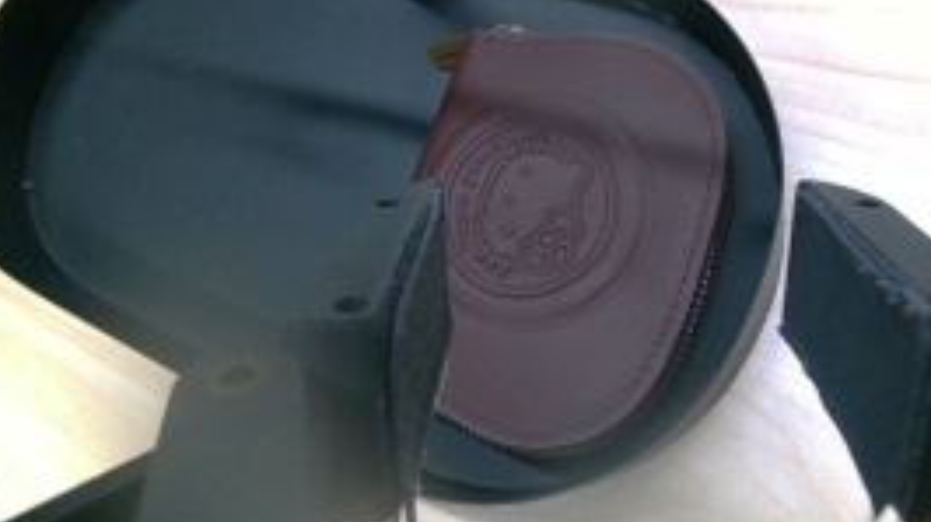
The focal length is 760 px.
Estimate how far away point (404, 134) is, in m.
0.244
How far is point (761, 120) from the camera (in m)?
0.205
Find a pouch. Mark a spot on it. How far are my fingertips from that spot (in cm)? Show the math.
Where the fingertips would meet: pixel (612, 236), depth ≈ 11.2 cm
Pouch: pixel (582, 208), depth ≈ 18.8 cm
Forward = object depth - fingertip depth = 18.8 - 11.2 = 7.6 cm
Right of the fingertips ≈ -0.1 cm
Down from the fingertips ≈ -0.2 cm
Total distance = √(forward² + right² + down²) = √(7.6² + (-0.1)² + (-0.2)²) = 7.6 cm
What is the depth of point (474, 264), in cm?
19.3
